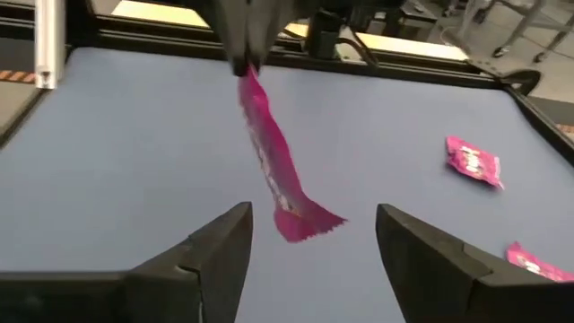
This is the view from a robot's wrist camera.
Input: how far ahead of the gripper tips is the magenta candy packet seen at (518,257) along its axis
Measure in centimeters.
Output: Roughly 15.0 cm ahead of the tips.
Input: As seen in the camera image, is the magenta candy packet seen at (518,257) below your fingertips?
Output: Yes.
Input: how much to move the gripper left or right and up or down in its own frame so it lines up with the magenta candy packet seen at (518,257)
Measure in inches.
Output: It's 9.0 in to the right and 5.6 in down in the gripper's frame.
